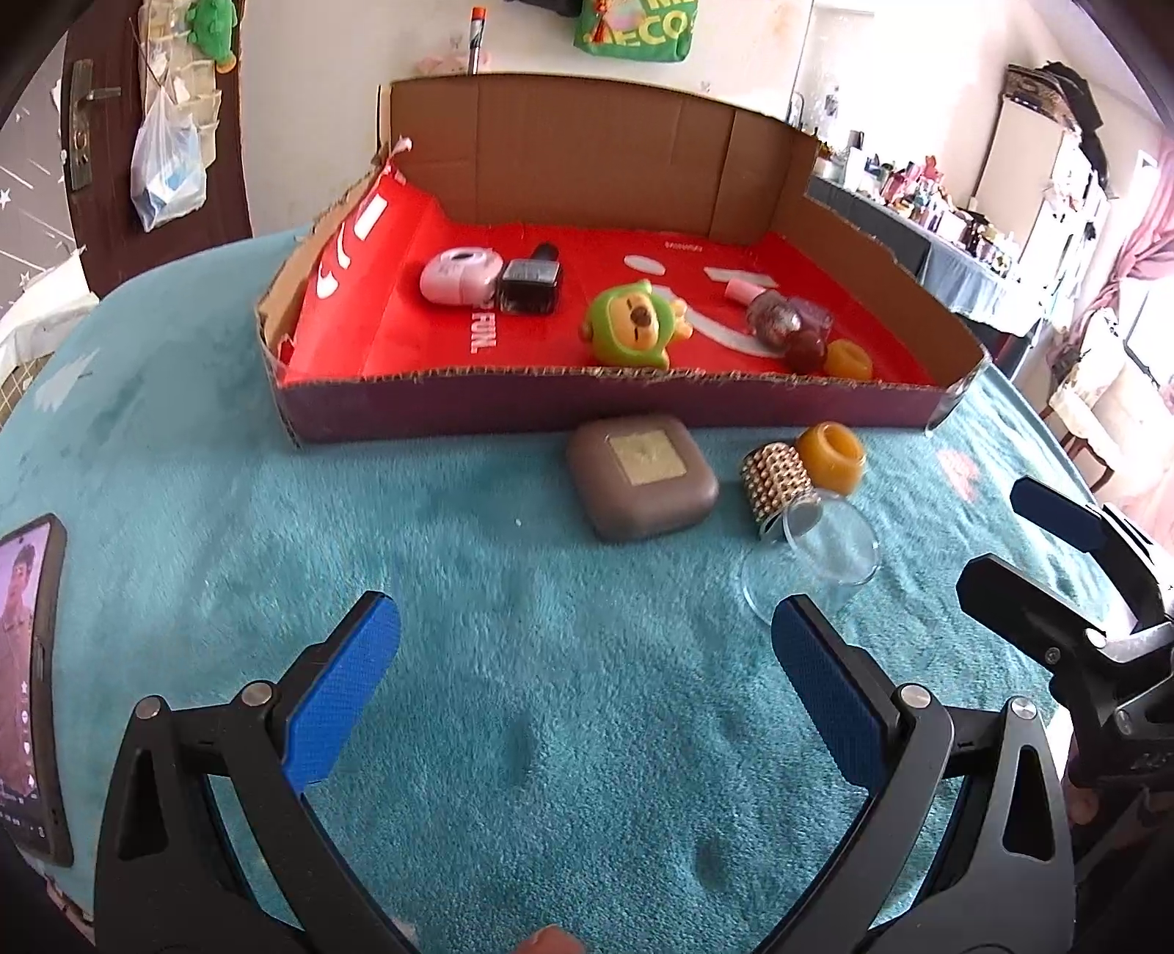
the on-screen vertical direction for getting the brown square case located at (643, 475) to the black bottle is up
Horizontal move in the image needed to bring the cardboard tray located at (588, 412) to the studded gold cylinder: right.
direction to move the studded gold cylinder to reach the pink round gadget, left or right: left
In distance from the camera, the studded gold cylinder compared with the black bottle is closer.
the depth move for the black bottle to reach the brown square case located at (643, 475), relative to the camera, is closer
